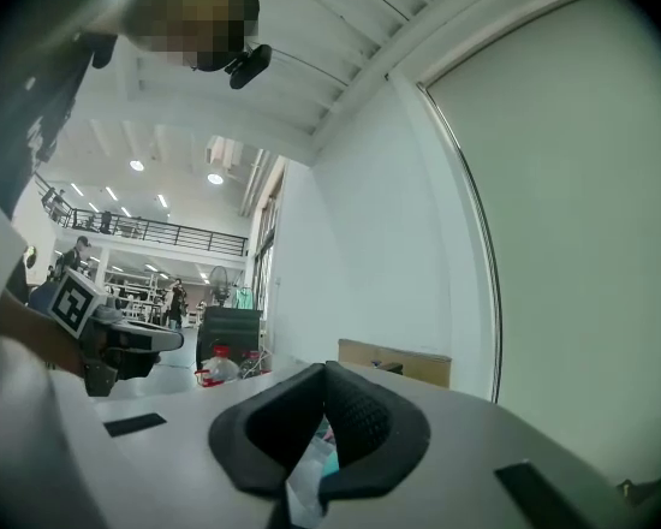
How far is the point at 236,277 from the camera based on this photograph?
18.358 feet

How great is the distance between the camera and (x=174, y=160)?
379.0cm

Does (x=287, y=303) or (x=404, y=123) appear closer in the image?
(x=404, y=123)

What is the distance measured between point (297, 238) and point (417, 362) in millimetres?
1562

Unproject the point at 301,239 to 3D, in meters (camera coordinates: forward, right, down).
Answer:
(1.742, -0.286, -0.241)

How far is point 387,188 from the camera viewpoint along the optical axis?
85.4 centimetres

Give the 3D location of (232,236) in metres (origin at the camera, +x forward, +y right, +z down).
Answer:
(5.644, -3.292, -0.970)

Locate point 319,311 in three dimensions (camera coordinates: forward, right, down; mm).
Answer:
(1242, -80, 333)

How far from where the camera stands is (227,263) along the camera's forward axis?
5.491 meters

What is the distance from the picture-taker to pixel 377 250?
855 mm

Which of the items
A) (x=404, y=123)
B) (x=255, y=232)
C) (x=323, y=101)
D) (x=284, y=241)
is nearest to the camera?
(x=404, y=123)

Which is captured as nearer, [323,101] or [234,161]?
[323,101]

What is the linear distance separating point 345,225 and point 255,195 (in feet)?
16.686

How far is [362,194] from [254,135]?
4.008 feet

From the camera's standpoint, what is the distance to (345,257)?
1.070 meters

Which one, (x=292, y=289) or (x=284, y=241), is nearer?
(x=292, y=289)

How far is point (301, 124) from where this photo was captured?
1.530 m

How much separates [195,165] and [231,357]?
5.495 metres

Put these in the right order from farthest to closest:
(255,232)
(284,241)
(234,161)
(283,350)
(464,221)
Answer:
(255,232), (234,161), (284,241), (283,350), (464,221)

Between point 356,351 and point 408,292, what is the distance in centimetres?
39.4

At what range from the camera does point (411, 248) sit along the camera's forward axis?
693 mm

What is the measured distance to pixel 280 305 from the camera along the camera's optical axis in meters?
1.985

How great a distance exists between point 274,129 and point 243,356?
2062 mm
